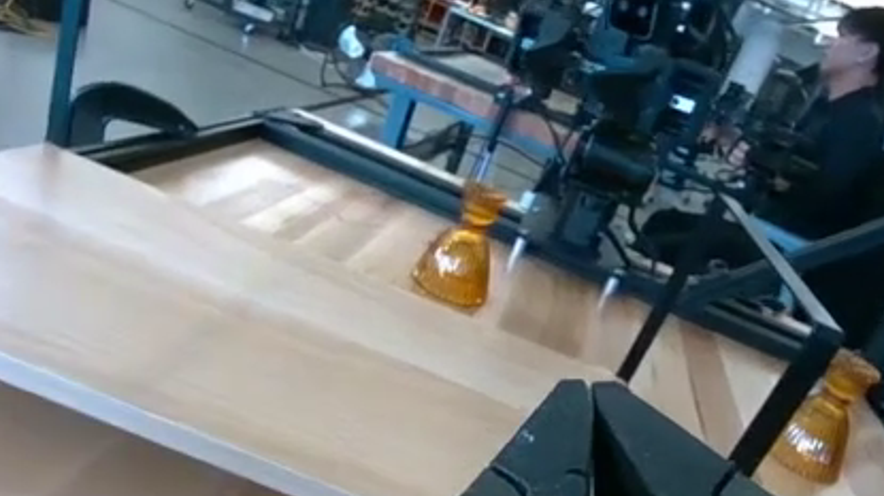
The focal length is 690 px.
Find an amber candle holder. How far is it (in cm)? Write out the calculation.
Pixel: (810, 445)
Edge pixels: (798, 473), (870, 364)
Span in the image = √((870 − 798)² + (473 − 364)²) = 131 px
Real span ≈ 10.4 cm
Distance from the camera = focal length × real span / span in the image = 690 × 10.4 / 131 = 54.8 cm
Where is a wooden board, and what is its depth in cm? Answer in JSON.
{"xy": [1, 488], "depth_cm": 26.0}
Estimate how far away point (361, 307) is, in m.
0.399
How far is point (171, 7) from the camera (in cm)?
369.9
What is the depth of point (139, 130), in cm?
62.2
